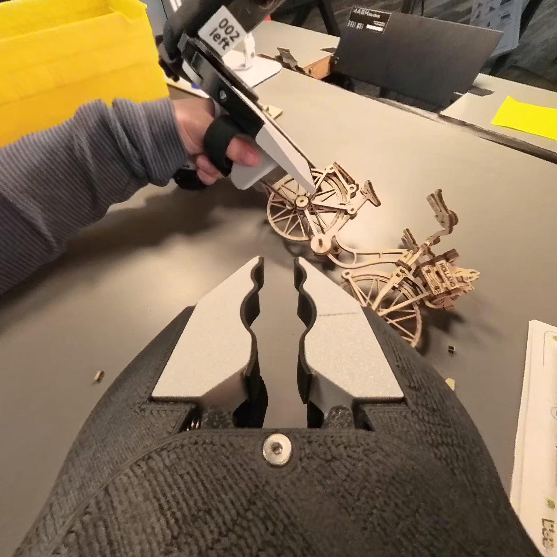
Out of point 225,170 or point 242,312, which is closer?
point 242,312

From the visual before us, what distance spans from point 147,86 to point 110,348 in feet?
1.327

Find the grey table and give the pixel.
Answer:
(147,273)

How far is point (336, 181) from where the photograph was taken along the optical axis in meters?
0.215

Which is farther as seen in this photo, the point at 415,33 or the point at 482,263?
the point at 415,33

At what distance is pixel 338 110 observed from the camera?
1.174 feet

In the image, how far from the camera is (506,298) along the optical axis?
192 millimetres

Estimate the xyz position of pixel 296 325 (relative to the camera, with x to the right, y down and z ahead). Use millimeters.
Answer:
(14, 38, 190)

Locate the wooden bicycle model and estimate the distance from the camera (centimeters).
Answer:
[321, 245], 19.5 centimeters

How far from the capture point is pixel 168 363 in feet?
0.239

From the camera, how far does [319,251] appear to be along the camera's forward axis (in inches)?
7.64

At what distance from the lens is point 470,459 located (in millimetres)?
51

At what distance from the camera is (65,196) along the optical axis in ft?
0.699

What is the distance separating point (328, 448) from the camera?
1.95 inches

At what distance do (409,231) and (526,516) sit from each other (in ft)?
0.631

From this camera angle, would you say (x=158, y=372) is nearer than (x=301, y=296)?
Yes

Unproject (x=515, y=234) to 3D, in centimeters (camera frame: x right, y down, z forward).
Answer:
(22.0, -4.1, 22.4)

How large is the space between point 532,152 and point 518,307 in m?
0.228

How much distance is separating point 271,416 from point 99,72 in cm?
47.7
